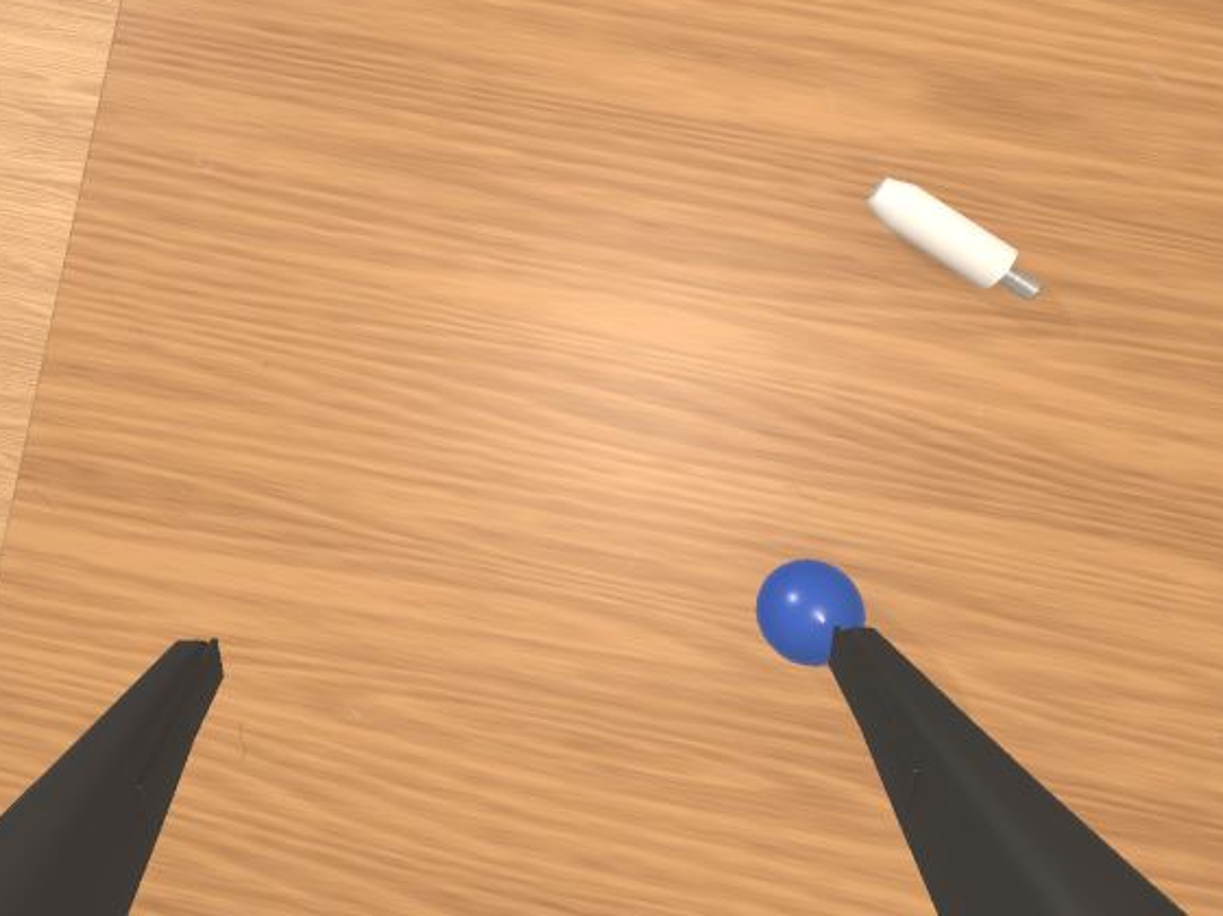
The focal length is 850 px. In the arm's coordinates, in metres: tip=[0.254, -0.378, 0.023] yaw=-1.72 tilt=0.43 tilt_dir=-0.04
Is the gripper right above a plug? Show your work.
Plug: at (949, 238)
Where the gripper would land: (543, 555)
Gap right in the picture ≈ 0.104 m
Gap up in the picture ≈ 0.080 m
Picture right, in the arm's axes = (cos(yaw), sin(yaw)) = (cos(-1.72), sin(-1.72)) = (-0.149, -0.989)
Picture up, in the arm's axes = (-sin(yaw), cos(yaw)) = (0.989, -0.149)
Move = gap right · picture right + gap up · picture up = 0.104 · (-0.149, -0.989) + 0.080 · (0.989, -0.149) = (0.064, -0.115) m
Goal = tip + move = (0.254, -0.378) + (0.064, -0.115) = (0.318, -0.493) m
Length of the move = √(0.064² + (-0.115)²) = 0.132 m
Lined up (within 0.02 m)? 0.132 ≥ 0.02, so no
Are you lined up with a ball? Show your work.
Ball: at (807, 609)
Where the gripper would land: (543, 555)
Gap right in the picture ≈ 0.063 m
Gap up in the picture ≈ -0.009 m
Picture right, in the arm's axes = (cos(yaw), sin(yaw)) = (cos(-1.72), sin(-1.72)) = (-0.149, -0.989)
Picture up, in the arm's axes = (-sin(yaw), cos(yaw)) = (0.989, -0.149)
Move = gap right · picture right + gap up · picture up = 0.063 · (-0.149, -0.989) + (-0.009) · (0.989, -0.149) = (-0.018, -0.061) m
Goal = tip + move = (0.254, -0.378) + (-0.018, -0.061) = (0.236, -0.439) m
Length of the move = √((-0.018)² + (-0.061)²) = 0.064 m
Lined up (within 0.02 m)? 0.064 ≥ 0.02, so no
